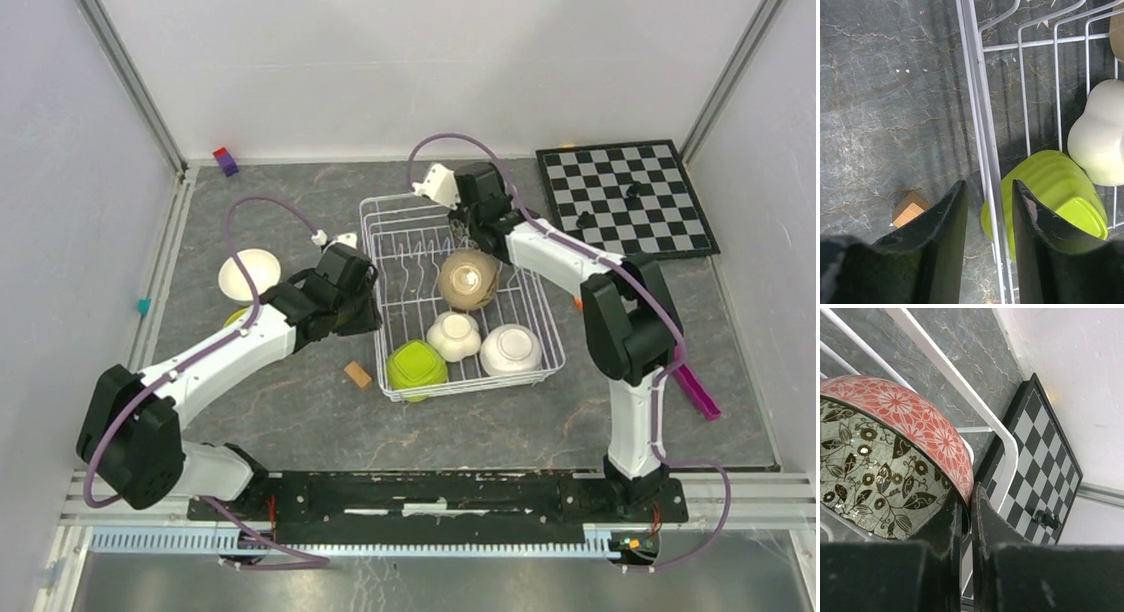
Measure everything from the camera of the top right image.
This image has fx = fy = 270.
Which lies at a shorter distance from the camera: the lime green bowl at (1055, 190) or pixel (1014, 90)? the lime green bowl at (1055, 190)
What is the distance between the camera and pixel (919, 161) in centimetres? ~23.8 cm
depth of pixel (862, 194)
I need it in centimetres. ~23.4 cm
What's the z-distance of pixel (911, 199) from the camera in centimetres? ~23.0 cm
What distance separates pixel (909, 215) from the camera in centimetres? ~22.3 cm
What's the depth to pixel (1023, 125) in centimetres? ~25.1 cm
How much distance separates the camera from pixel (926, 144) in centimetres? ~23.6 cm
